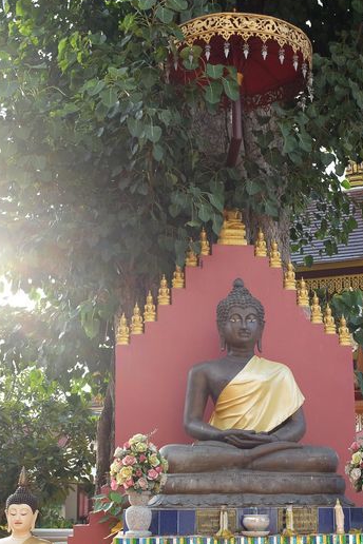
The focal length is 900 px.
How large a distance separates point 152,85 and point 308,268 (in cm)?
410

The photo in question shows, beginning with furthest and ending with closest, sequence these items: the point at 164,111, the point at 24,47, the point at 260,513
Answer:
the point at 24,47
the point at 164,111
the point at 260,513

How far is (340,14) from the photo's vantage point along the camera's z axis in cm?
827

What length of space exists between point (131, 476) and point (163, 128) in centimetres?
305

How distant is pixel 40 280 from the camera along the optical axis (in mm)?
8240

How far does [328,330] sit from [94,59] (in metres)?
2.89

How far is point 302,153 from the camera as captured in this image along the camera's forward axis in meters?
7.56

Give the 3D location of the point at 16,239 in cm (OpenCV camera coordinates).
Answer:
(-139, -27, 763)

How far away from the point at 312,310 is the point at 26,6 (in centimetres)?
349

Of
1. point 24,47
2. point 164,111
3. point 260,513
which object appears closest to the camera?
point 260,513

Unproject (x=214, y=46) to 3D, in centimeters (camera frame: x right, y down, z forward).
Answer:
(28, -188, 762)

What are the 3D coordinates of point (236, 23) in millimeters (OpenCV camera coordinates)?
(418, -1866, 6846)

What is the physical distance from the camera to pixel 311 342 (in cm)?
739

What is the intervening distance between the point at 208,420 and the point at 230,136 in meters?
2.46

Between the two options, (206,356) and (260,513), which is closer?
(260,513)

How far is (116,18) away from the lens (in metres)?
8.23

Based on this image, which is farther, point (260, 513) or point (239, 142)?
point (239, 142)

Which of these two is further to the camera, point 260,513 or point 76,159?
point 76,159

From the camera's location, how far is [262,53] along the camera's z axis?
23.9ft

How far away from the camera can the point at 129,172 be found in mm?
7394

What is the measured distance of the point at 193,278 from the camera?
290 inches

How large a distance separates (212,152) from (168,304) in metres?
1.60

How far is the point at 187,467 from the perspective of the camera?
19.5 feet
